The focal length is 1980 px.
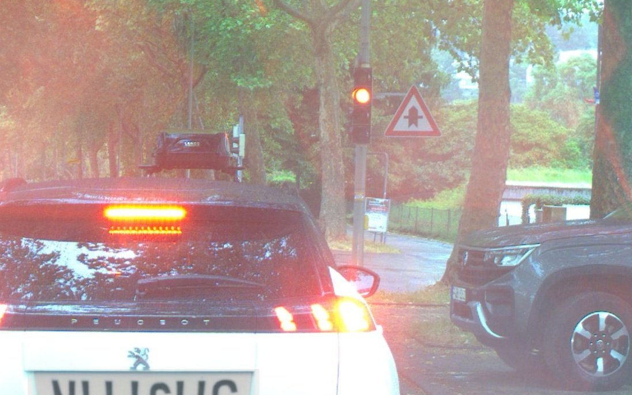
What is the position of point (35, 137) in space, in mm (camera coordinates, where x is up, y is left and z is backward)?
(187, 876, -6155)

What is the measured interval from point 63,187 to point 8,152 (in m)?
0.26

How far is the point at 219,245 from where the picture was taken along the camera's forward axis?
620 centimetres

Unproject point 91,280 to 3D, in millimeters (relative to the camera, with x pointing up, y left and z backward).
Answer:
(-259, 704, -6172)

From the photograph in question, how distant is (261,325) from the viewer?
20.4 feet

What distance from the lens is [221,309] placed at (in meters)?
6.21

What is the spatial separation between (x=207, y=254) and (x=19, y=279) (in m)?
0.60

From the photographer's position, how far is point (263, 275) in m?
6.25

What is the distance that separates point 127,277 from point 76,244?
19 centimetres

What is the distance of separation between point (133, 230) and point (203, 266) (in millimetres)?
265

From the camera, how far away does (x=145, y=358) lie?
607 centimetres

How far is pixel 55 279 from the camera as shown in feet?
20.7

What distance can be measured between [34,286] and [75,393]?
37cm

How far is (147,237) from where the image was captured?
20.3 feet

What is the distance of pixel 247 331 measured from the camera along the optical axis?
6.20 metres

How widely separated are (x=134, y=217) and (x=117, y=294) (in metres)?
0.25

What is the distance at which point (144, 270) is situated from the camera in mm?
6174

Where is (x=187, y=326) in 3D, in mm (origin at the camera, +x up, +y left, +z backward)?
(-400, 399, -6136)
